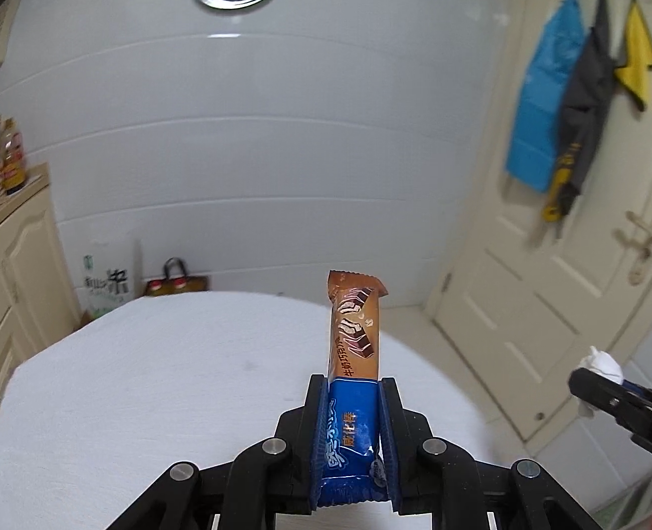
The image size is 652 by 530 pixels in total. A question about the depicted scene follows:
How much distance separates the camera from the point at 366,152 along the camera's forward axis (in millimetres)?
878

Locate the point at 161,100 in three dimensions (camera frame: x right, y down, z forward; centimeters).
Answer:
(-44.9, -45.3, 66.2)

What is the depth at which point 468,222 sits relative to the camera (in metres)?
1.09

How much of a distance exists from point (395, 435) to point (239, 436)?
147 mm

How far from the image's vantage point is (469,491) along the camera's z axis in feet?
0.16

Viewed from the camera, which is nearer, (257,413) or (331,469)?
(331,469)

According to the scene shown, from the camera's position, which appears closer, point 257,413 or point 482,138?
point 257,413

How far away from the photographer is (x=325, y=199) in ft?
3.08

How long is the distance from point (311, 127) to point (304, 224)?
12.16 inches

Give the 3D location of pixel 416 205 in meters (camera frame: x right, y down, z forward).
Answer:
(0.306, -0.208, 1.010)

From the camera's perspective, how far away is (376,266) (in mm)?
1127

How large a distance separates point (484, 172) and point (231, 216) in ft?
2.89

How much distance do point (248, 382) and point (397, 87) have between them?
86.6cm

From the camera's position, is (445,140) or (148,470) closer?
(148,470)

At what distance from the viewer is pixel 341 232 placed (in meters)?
1.02

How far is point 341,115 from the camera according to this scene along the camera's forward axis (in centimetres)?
80.3

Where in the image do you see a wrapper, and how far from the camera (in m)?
(352, 387), 0.105 m

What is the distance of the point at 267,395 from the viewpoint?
0.703 ft
